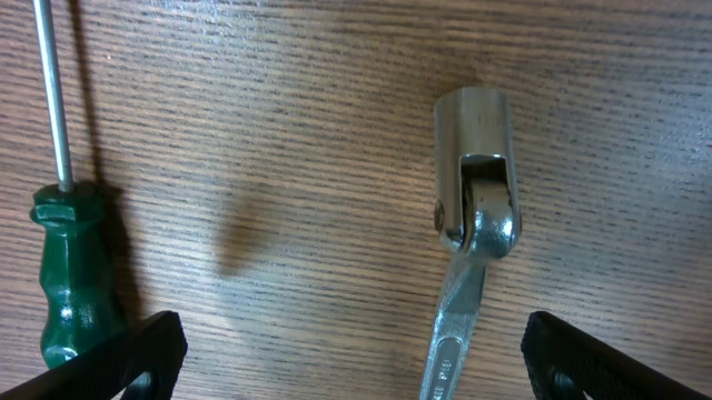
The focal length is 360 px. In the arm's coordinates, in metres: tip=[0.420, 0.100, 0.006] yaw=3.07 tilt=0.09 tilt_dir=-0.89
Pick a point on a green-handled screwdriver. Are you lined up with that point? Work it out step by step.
Green-handled screwdriver: pixel (85, 320)
Going straight down, the gripper lands at: (358, 287)
Offset right in the image ~ -0.078 m
Offset up in the image ~ -0.005 m
Image right, in the arm's axes = (cos(yaw), sin(yaw)) = (cos(3.07), sin(3.07)) = (-0.997, 0.072)
Image up, in the arm's axes = (-sin(yaw), cos(yaw)) = (-0.072, -0.997)
Move = offset right * image right + offset up * image up = -0.078 * (-0.997, 0.072) + (-0.005) * (-0.072, -0.997) = (0.078, -0.001) m
Target = tip + move = (0.420, 0.100) + (0.078, -0.001) = (0.498, 0.099) m
Length of the move = sqrt(0.078**2 + (-0.001)**2) = 0.078 m
Lined up (within 0.02 m)? 0.078 >= 0.02, so no
